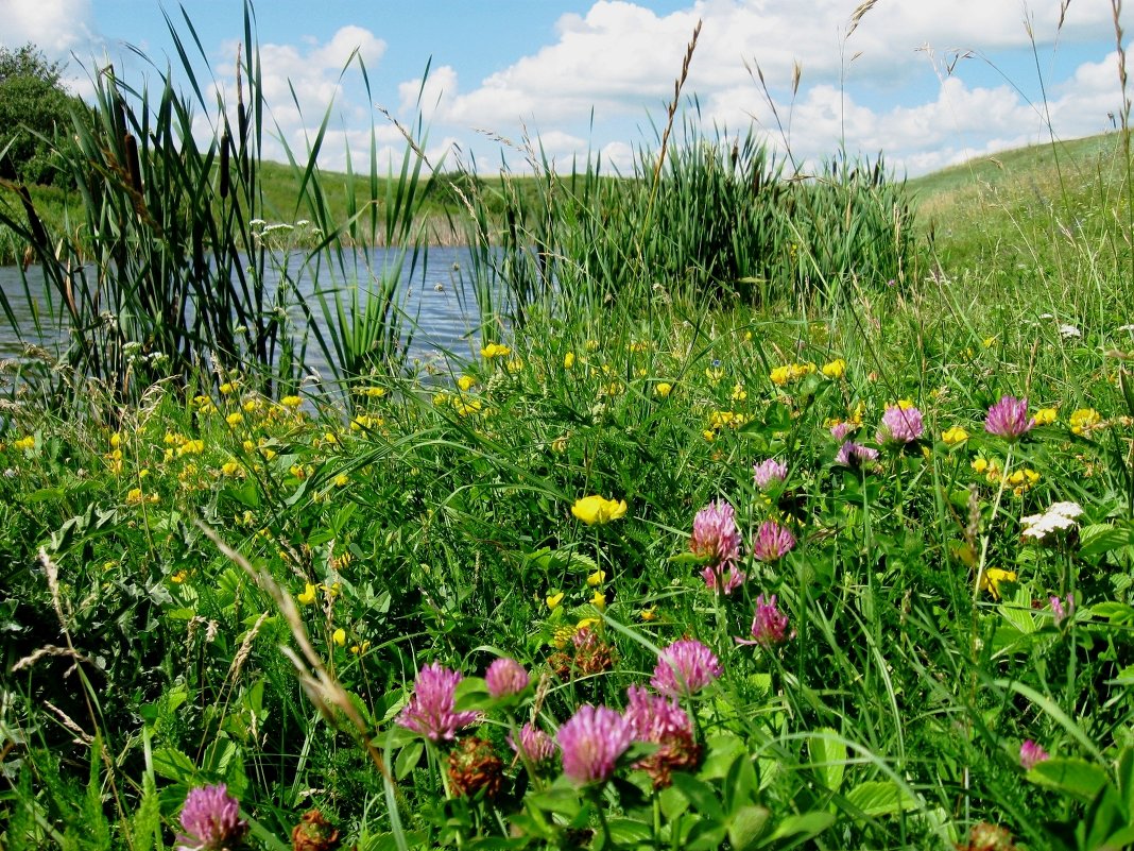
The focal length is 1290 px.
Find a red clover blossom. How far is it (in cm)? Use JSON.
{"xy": [435, 704], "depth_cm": 44.5}
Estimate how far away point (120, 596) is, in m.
0.650
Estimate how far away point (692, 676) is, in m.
0.461
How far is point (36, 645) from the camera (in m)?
0.617
